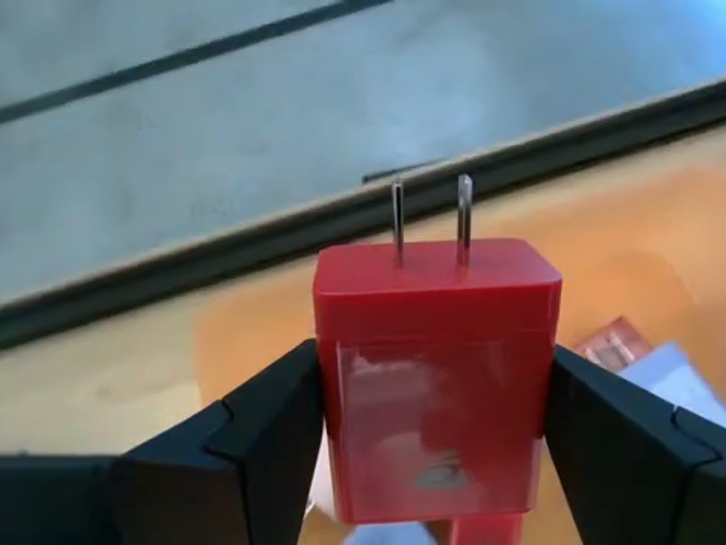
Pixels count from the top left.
Please estimate how far the red plug adapter located at <436, 377> lies from the point at <204, 188>. (Unit: cm) Number only.
140
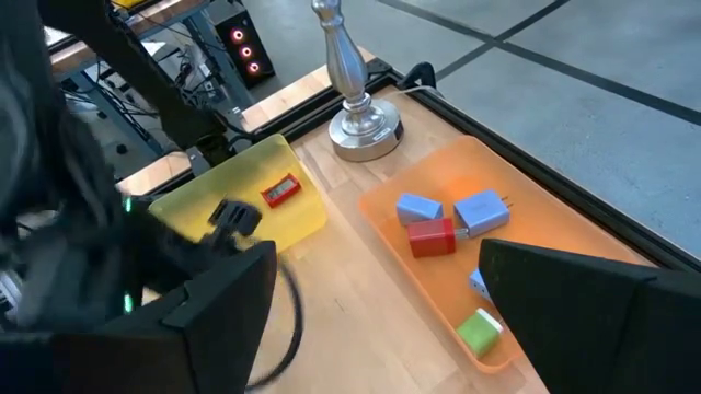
Please estimate how far the red block located at <432, 236> lies from the point at <388, 57>. (Unit: cm) Number only.
221
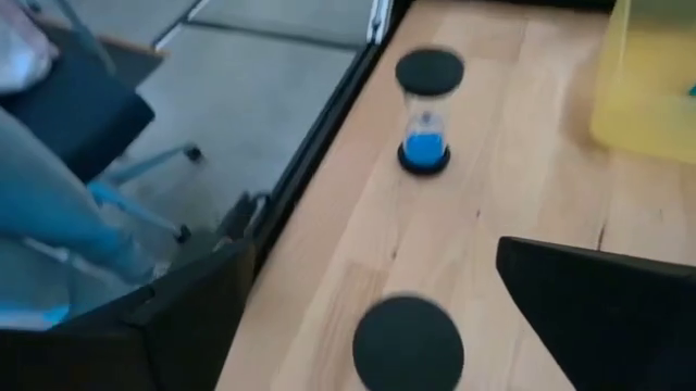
Please estimate how far the point at <210, 202> lies from the blue-sand hourglass located at <426, 109>. (Unit: cm) Number only.
115
